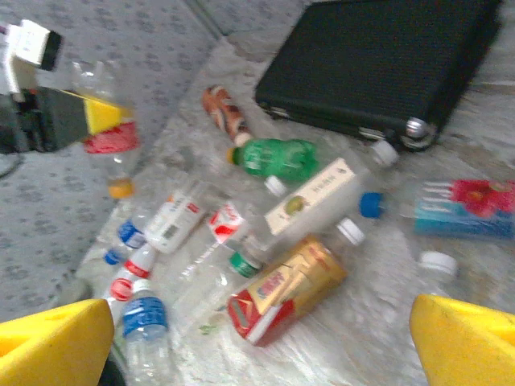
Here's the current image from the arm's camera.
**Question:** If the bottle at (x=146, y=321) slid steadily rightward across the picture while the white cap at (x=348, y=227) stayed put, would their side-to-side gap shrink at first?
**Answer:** Yes.

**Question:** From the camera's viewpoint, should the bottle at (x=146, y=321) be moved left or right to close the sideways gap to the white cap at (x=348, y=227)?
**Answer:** Right.

